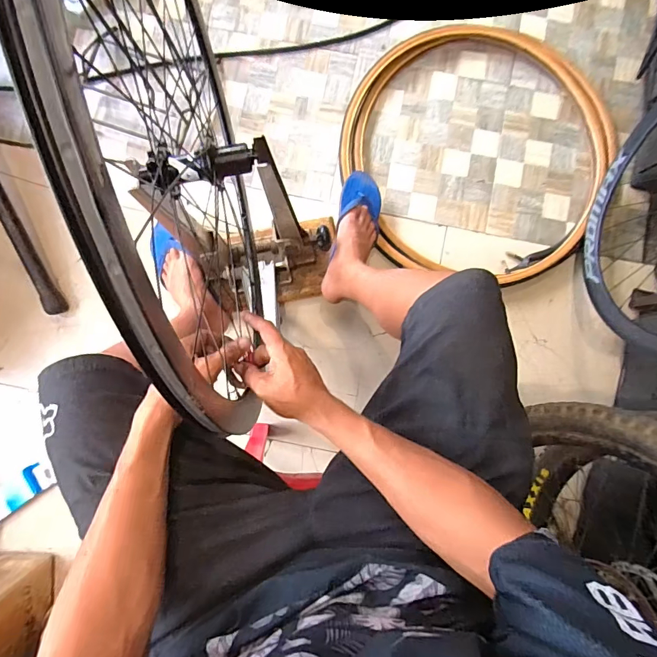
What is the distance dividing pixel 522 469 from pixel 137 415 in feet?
1.412

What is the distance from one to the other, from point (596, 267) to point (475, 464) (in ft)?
2.430

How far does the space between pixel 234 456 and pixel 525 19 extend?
1283 millimetres

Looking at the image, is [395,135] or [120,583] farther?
[395,135]

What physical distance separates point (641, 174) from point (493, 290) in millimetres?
809

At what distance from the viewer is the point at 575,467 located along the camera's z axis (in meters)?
0.832

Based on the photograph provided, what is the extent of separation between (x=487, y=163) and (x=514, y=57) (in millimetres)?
298

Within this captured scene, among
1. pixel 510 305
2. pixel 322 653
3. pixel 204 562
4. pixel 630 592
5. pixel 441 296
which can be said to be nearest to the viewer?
pixel 322 653

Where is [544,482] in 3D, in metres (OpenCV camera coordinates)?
(0.474, 0.338, 0.896)

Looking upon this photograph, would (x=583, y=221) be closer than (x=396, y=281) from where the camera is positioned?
No

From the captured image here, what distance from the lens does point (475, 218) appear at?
40.73 inches

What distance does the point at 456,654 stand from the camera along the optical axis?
26.4cm

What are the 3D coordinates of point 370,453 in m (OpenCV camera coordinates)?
(0.043, 0.130, 0.423)

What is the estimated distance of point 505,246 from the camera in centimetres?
102.5

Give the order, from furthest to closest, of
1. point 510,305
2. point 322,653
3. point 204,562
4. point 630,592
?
point 510,305 → point 630,592 → point 204,562 → point 322,653

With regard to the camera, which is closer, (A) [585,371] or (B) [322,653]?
(B) [322,653]

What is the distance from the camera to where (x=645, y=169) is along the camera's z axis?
0.989 m

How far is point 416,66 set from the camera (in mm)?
1042

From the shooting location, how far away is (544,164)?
1.034 m

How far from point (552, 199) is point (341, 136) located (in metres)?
0.562

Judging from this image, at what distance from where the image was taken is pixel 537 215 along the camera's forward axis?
41.00 inches

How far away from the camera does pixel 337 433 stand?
1.441 ft

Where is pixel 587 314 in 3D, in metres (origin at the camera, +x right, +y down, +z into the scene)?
(0.640, -0.034, 1.008)
